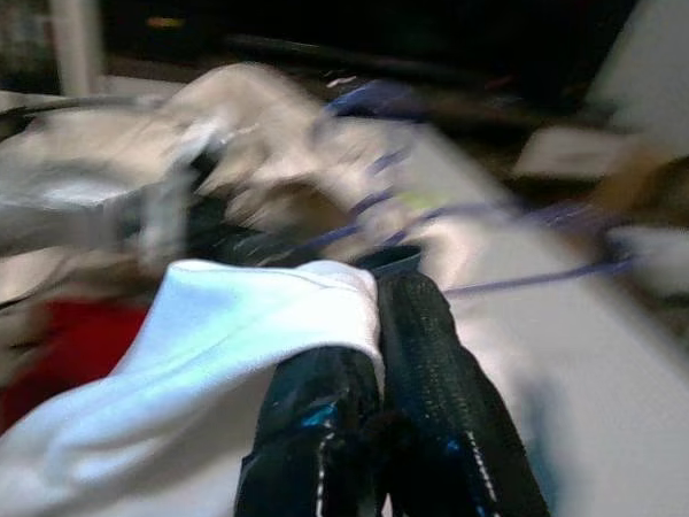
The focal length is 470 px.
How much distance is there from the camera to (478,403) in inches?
2.41

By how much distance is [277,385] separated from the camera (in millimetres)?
65

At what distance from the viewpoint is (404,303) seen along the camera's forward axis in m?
0.076

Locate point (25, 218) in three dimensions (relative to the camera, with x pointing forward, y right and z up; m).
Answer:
(0.298, -0.206, 0.026)

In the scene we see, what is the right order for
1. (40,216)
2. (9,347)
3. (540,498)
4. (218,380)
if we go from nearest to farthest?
1. (540,498)
2. (218,380)
3. (40,216)
4. (9,347)

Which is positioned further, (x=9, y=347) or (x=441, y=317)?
(x=9, y=347)

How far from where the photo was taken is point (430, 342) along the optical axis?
0.225 feet

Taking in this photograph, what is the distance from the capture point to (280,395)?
0.205ft

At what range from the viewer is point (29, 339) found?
0.382m

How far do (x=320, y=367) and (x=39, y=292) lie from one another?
44.8cm

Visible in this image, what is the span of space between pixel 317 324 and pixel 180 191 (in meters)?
0.278

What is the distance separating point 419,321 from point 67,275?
0.447 m

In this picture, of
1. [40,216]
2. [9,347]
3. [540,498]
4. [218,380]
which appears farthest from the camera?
[9,347]

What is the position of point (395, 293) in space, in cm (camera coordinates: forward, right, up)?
(8.0, 0.9, -0.6)

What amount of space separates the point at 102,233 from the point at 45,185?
45 mm

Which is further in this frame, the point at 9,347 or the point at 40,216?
the point at 9,347

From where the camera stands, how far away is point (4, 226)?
29.5 cm

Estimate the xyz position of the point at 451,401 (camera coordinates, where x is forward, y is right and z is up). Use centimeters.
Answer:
(6.1, 1.4, -1.9)

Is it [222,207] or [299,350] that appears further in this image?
[222,207]

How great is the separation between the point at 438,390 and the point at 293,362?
0.067 ft

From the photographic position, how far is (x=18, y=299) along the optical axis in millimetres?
414

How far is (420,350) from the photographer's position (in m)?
0.068
